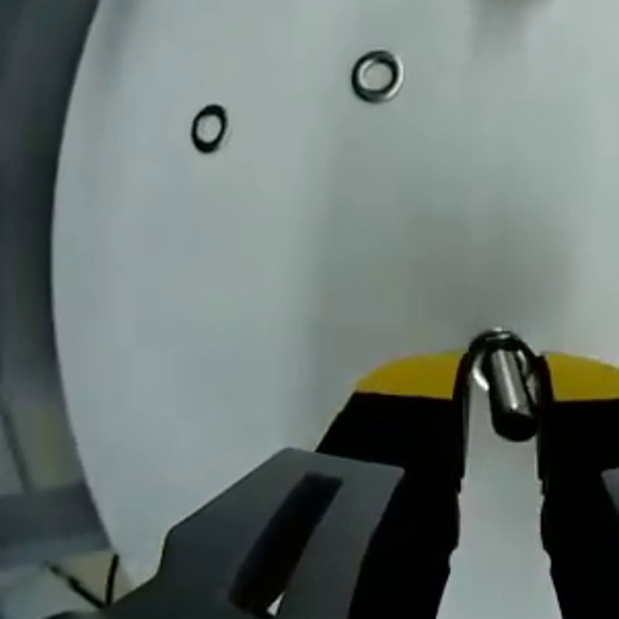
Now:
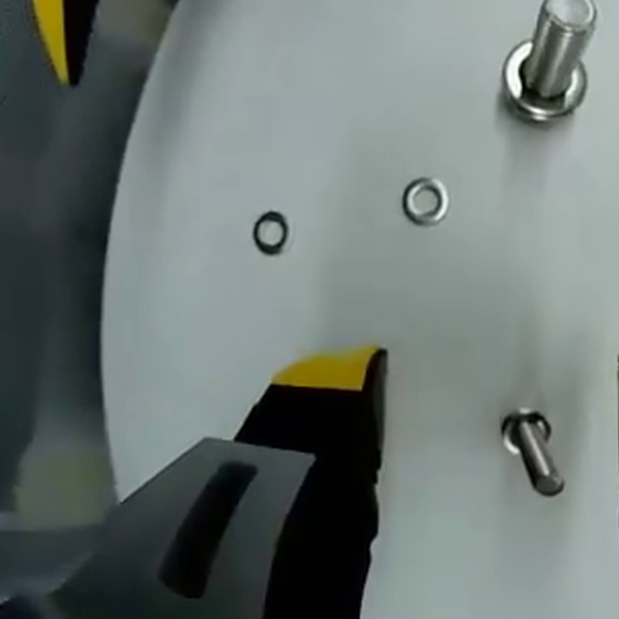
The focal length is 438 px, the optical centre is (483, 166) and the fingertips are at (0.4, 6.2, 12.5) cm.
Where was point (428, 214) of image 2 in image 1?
[381, 90]
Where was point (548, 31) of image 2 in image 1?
out of view
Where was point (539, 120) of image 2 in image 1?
out of view
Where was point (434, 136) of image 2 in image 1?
[390, 6]
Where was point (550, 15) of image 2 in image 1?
out of view
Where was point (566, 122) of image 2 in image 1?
out of view
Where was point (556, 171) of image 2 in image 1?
[527, 40]
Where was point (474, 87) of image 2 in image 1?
out of view
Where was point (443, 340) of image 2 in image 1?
[396, 240]
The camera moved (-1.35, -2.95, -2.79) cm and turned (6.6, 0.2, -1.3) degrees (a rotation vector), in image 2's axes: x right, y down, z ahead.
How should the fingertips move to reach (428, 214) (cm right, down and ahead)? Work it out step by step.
Same point in image 1: (381, 90)
Lens distortion: small
Without the rotation = (381, 90) rotated by (-6.6, -0.2, 1.3) degrees = (382, 139)
Parallax in y = 139 - 214 = -75 px
Pixels from centre = 139 - 166 = -27 px
Depth = (focal length · move down - pixels from centre · move ahead) / parallax = (438 · (-2.95) - (-27) · (-2.79)) / (-75) = (-1292.1 - 75.33) / (-75) = -1367.43 / (-75) = 18.2 cm
Right of the camera = (x - centre x) · depth / focal length = (428 - 483) · 18.2 / 438 = -2.3 cm
Down from the camera = (y - centre y) · depth / focal length = (214 - 166) · 18.2 / 438 = 2.0 cm
Offset = (right, down, depth) - fingertips = (-2.3, 2.0, 18.2) - (0.4, 6.2, 12.5) = (-2.7, -4.2, 5.7) cm
If I closed now, would that point be between the fingertips? no
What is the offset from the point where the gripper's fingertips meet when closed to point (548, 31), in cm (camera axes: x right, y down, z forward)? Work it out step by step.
Same point in image 1: out of view, so can't triangulate
Depth by eye ≈ 13.8 cm
Right of the camera ≈ 2.1 cm
Down from the camera ≈ -4.4 cm
Offset = (right, down, depth) - fingertips = (2.1, -4.4, 13.8) - (0.4, 6.2, 12.5) = (1.7, -10.6, 1.3) cm
If I closed now, would that point be between the fingertips? no
